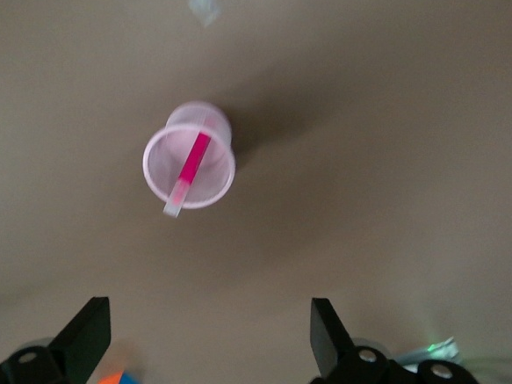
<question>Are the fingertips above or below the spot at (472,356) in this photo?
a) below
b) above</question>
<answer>b</answer>
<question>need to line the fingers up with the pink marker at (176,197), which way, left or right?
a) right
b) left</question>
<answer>b</answer>
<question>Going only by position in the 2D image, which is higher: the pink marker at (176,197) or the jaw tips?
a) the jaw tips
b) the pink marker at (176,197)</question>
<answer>b</answer>
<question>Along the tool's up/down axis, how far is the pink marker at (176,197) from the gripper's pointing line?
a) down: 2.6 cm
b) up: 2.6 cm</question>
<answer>b</answer>
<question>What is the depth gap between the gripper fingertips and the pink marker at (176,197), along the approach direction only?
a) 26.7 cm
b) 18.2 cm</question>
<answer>b</answer>
